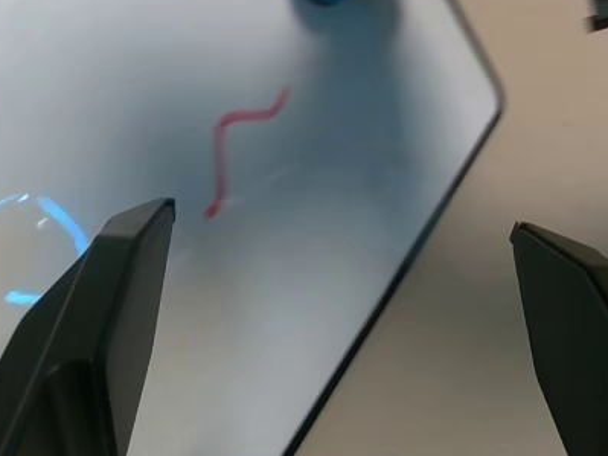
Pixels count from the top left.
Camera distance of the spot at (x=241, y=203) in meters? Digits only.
0.238
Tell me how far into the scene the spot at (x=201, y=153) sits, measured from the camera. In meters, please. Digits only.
0.226
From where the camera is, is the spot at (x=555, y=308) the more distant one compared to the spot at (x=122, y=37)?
no
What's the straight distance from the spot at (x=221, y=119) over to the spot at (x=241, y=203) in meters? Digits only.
0.034
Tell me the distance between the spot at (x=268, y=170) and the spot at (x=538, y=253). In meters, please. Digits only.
0.147
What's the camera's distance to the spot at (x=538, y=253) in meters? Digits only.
0.116
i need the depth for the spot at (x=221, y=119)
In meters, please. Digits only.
0.233
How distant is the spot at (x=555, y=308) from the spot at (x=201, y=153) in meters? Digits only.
0.150
